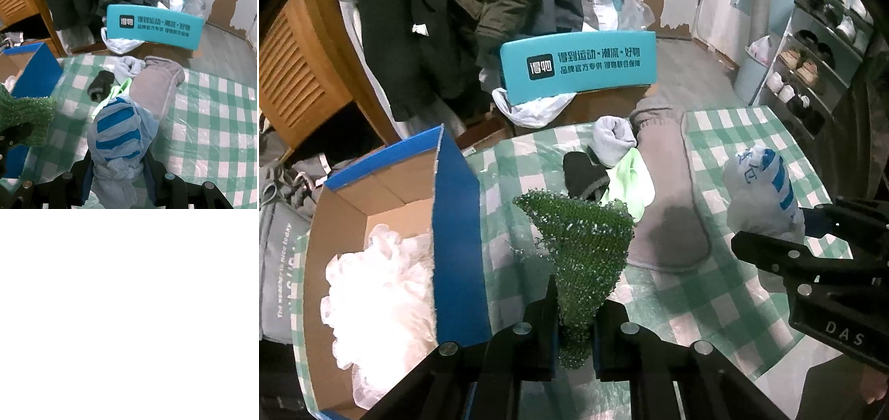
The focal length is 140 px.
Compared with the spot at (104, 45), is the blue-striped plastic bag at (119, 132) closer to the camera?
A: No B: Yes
B
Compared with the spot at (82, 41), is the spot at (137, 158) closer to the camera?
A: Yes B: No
A
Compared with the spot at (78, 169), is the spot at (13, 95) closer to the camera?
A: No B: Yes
A
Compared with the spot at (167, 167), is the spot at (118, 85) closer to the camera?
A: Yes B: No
B
